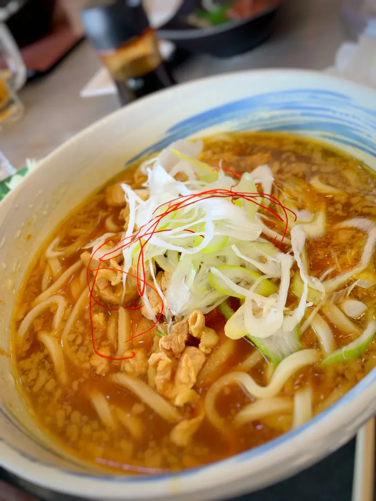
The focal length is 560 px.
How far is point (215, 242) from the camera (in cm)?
26.6
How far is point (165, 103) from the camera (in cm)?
34.6
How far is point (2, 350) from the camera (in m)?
0.269
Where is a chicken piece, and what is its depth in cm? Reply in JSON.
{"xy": [188, 368], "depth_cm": 24.4}
